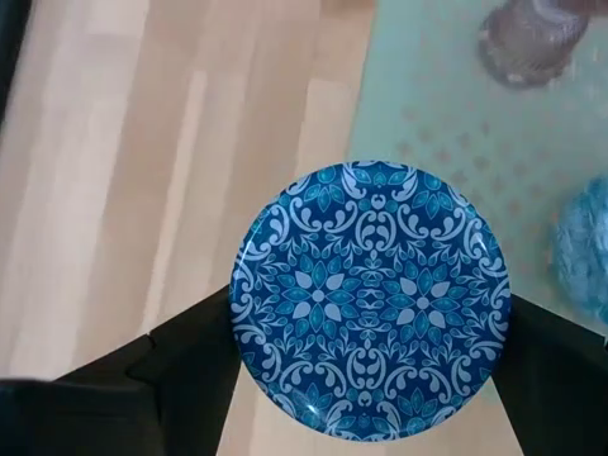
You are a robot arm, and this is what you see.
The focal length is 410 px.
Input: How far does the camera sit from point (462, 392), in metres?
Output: 0.085 metres
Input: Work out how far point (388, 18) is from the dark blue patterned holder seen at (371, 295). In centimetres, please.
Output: 14.2 centimetres
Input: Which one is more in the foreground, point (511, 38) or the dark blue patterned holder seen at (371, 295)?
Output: the dark blue patterned holder seen at (371, 295)
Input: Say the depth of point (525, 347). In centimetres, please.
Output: 8.1 centimetres
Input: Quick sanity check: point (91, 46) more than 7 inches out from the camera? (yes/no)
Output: yes
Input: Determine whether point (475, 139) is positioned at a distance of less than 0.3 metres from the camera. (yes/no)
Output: yes
